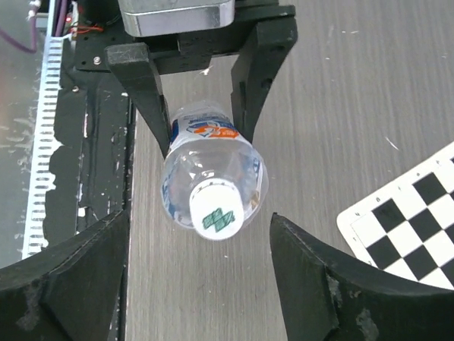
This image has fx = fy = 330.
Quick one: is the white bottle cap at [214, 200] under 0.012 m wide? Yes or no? no
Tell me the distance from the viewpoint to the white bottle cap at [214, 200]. 17.8 cm
